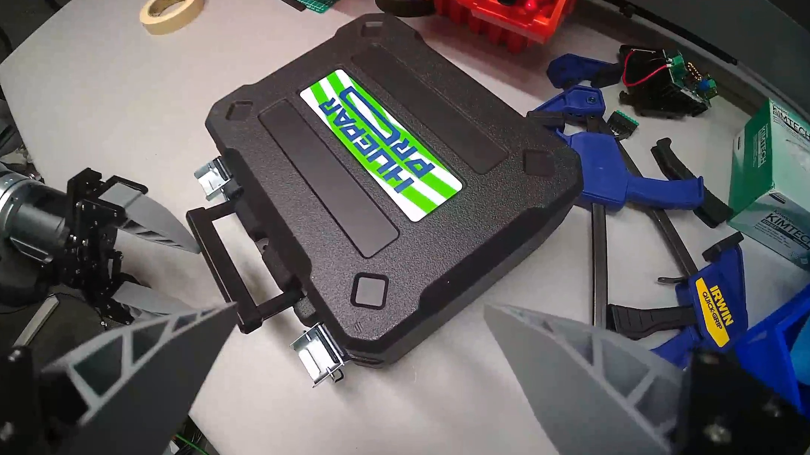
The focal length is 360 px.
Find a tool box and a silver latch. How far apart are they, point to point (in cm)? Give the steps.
Tool box: pixel (388, 189), depth ≈ 25.0 cm
Silver latch: pixel (322, 358), depth ≈ 25.9 cm
Gap across the image ≈ 13.1 cm
Depth gap = 25.9 − 25.0 = 0.9 cm
Distance = √(gap across the image² + depth gap²) = √(13.1² + 0.9²) = 13.1 cm
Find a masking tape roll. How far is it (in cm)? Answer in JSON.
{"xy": [173, 9], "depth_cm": 60.8}
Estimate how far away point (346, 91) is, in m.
0.297
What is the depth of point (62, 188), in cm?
46.0
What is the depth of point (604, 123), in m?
0.353
